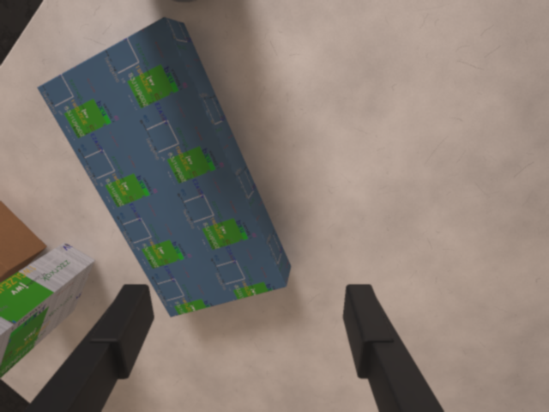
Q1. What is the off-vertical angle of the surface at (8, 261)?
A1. 1 degree

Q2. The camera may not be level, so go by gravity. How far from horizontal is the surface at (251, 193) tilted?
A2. 90 degrees

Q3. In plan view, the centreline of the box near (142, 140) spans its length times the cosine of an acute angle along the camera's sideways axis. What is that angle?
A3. 67 degrees

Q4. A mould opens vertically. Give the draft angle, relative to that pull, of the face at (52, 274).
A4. 0 degrees

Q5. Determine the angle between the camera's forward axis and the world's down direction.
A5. 23 degrees

